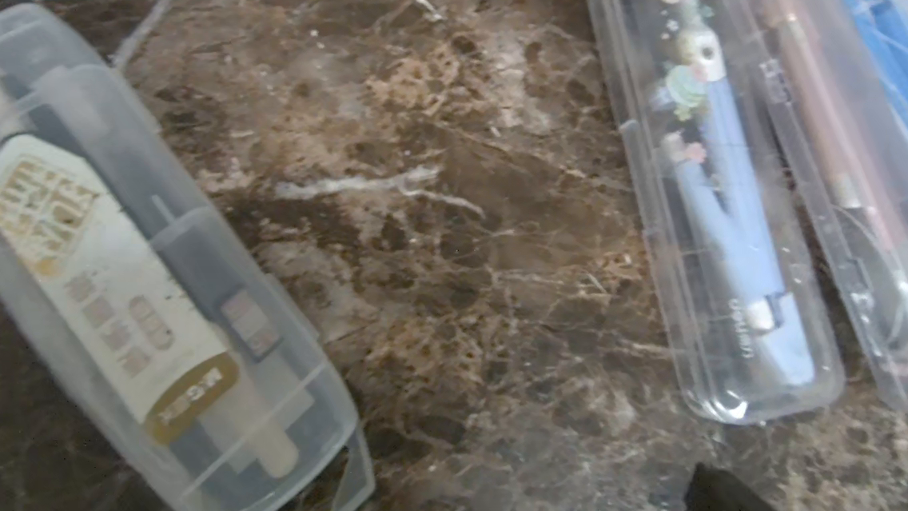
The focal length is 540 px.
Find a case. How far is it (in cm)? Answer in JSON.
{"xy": [753, 344], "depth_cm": 15.1}
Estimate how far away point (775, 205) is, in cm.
16.5
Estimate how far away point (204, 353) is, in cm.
11.9
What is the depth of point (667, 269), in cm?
15.7
